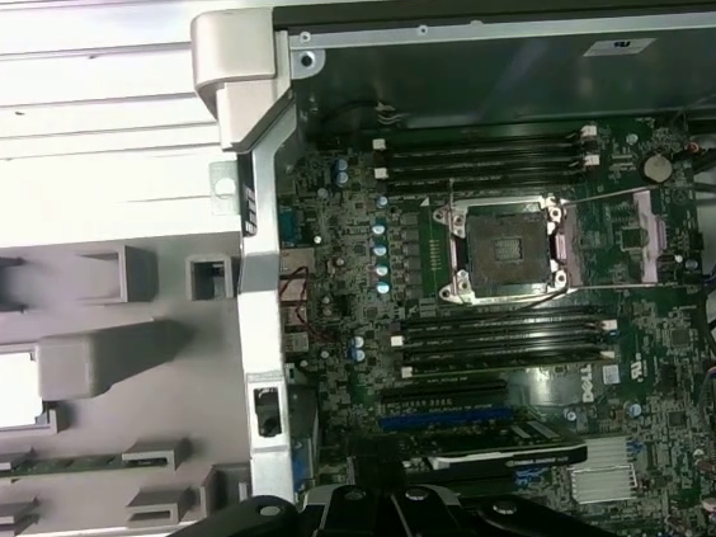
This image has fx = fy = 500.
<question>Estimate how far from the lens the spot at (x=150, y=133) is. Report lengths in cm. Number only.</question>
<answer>37.4</answer>
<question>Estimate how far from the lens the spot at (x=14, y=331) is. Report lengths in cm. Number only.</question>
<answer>35.7</answer>
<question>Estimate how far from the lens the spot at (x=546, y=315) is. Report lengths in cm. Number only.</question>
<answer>36.1</answer>
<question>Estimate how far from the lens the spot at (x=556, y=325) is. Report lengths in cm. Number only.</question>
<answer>36.1</answer>
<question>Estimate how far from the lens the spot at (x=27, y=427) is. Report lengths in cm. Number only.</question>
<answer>34.6</answer>
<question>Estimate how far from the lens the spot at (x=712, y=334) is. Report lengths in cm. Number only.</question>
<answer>38.1</answer>
